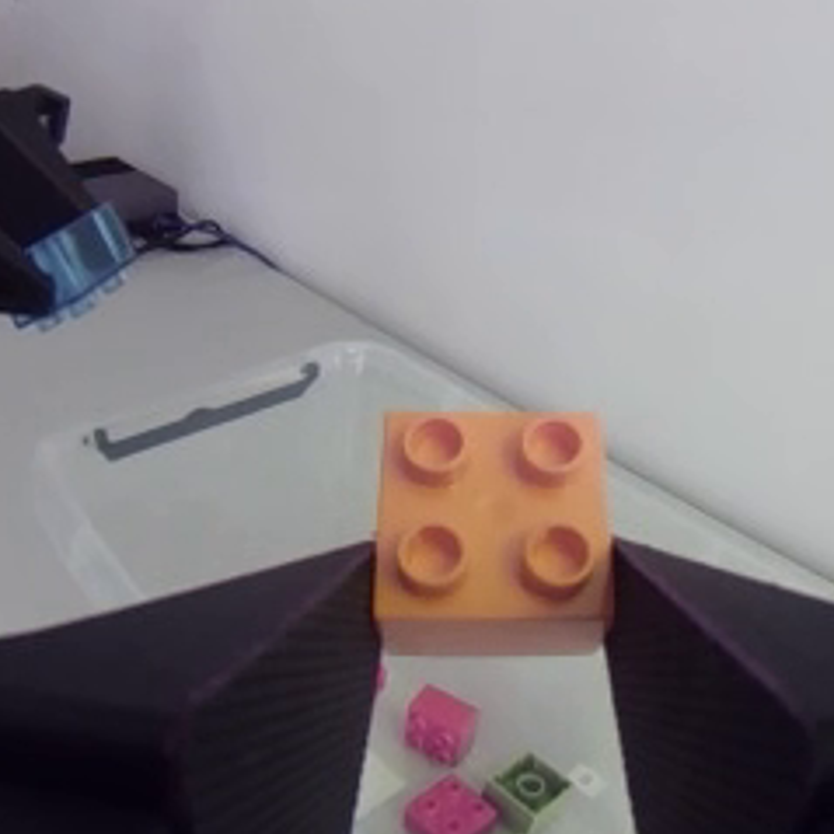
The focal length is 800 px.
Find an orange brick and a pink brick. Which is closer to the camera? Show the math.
Orange brick: at (493, 546), depth ≈ 10.2 cm
Pink brick: at (448, 814), depth ≈ 32.0 cm
Compare the depths: 10.2 < 32.0
Answer: orange brick
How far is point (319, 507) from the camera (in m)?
0.404
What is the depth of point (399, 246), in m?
0.795
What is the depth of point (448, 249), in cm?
75.2
